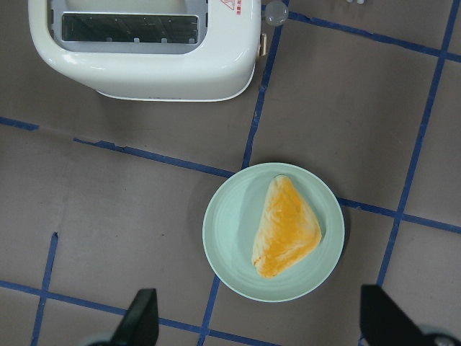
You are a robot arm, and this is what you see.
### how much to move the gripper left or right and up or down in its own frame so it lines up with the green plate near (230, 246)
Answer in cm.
1.5 cm to the left; 7.9 cm down.

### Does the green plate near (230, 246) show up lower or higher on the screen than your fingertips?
Higher.

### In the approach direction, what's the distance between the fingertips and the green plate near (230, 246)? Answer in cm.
32.1 cm.

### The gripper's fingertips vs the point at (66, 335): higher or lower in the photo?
Higher.

